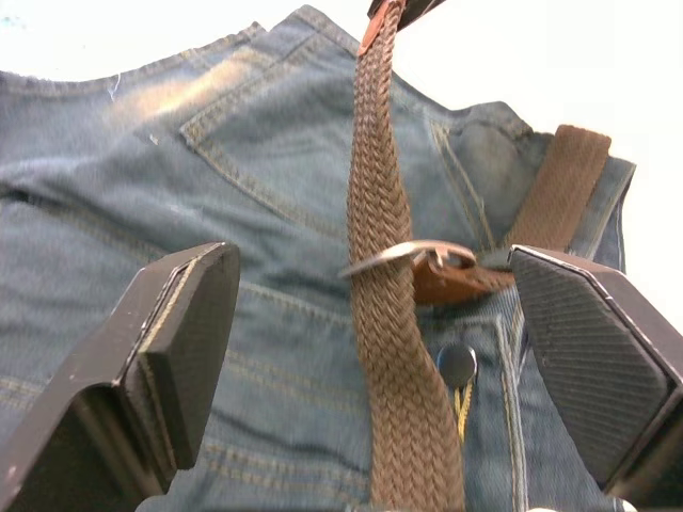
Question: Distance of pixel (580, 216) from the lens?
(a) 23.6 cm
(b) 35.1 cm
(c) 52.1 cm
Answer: (a)

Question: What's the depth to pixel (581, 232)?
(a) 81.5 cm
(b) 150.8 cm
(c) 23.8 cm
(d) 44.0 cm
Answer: (c)

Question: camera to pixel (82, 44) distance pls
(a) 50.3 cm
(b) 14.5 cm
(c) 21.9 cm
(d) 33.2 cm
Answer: (d)

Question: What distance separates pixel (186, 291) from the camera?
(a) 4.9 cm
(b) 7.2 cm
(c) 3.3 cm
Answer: (b)

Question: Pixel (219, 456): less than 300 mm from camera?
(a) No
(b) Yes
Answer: (b)

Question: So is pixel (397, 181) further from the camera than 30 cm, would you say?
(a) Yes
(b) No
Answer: (b)

